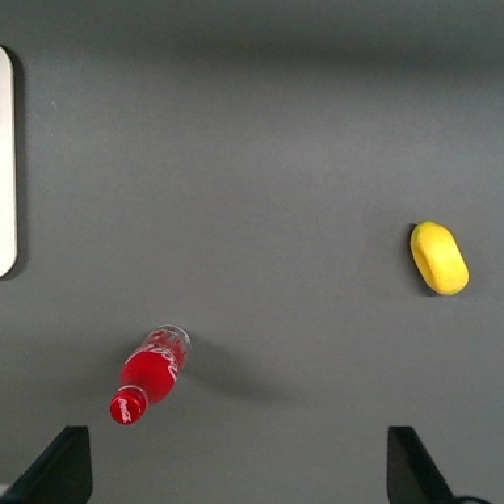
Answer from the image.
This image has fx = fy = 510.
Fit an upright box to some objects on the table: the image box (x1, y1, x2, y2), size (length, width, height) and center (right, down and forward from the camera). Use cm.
red soda bottle: [110, 326, 190, 424], [4.7, 4.1, 19.0], [-9.5, 11.2, 51.1] cm
yellow toy: [411, 222, 469, 295], [8.2, 4.3, 5.5], [20.6, 0.7, 56.5] cm

